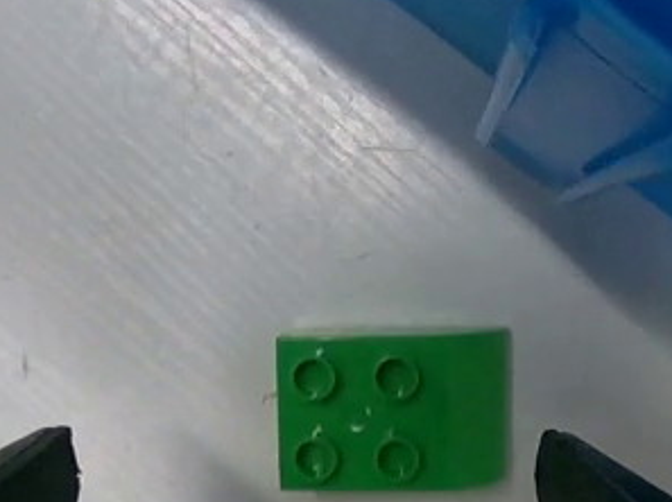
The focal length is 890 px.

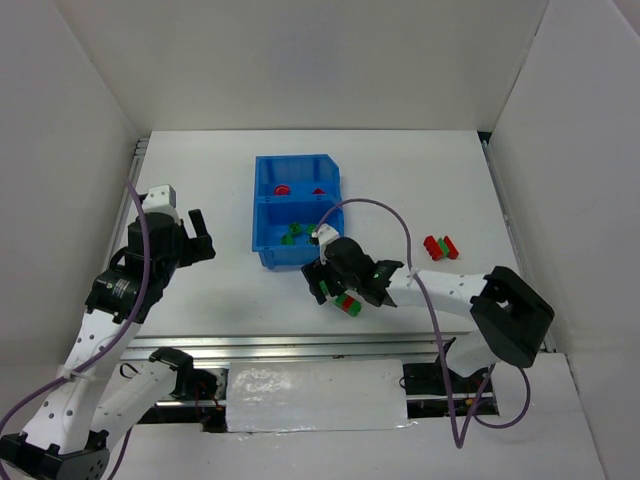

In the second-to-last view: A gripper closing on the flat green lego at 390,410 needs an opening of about 1.2 inches.
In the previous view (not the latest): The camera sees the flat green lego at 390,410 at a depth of 6.9 inches.
